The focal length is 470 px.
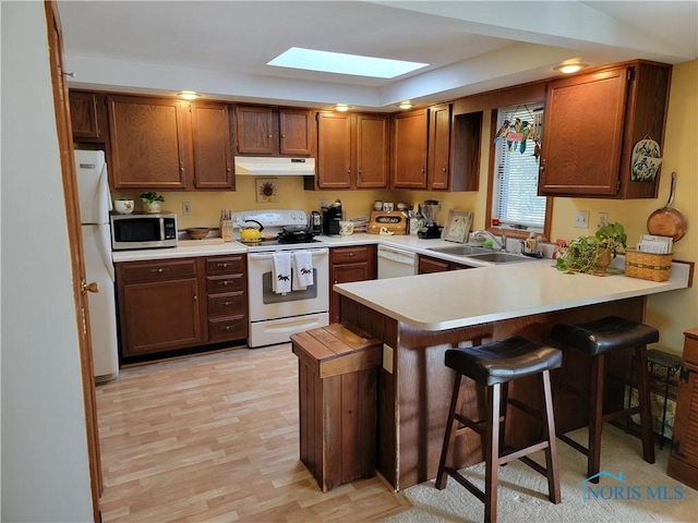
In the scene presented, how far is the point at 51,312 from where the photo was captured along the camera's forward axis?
134 cm

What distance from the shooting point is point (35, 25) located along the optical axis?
4.17ft

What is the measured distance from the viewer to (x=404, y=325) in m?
2.13

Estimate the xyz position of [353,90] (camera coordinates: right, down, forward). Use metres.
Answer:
(0.04, -1.53, 4.23)

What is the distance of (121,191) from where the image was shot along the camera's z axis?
4004 millimetres

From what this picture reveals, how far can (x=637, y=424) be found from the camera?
2773 mm

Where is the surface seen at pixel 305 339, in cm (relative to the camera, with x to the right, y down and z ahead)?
(-22, 39, 237)

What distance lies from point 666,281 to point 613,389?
0.73m

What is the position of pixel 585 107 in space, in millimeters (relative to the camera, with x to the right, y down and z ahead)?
(1421, -929, 2846)

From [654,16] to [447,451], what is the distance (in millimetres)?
2300

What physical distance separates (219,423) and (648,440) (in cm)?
239

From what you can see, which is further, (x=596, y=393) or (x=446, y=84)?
(x=446, y=84)

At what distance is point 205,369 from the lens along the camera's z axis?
12.1ft

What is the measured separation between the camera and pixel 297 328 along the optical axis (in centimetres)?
426

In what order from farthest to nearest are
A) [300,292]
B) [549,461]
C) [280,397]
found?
[300,292] > [280,397] > [549,461]

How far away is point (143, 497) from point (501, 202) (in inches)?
131

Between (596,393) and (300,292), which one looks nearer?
(596,393)

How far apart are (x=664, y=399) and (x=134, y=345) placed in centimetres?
359

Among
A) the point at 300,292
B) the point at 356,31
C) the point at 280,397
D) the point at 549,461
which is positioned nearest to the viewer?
the point at 549,461

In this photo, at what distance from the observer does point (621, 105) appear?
2648 mm

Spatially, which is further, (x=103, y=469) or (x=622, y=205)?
(x=622, y=205)

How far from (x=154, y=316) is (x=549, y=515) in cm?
302

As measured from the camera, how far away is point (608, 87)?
8.87 ft
